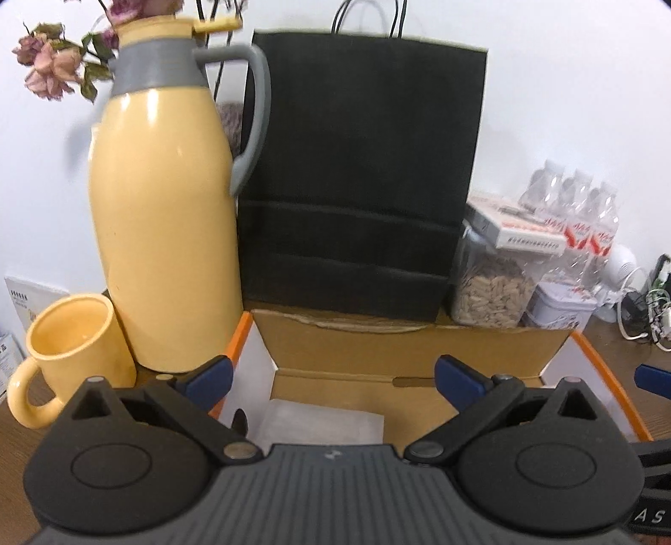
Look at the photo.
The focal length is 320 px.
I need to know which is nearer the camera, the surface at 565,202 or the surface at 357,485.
the surface at 357,485
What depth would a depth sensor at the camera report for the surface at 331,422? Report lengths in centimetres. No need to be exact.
20 centimeters
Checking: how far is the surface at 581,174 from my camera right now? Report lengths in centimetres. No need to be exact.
35 centimeters
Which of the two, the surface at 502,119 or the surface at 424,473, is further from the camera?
the surface at 502,119
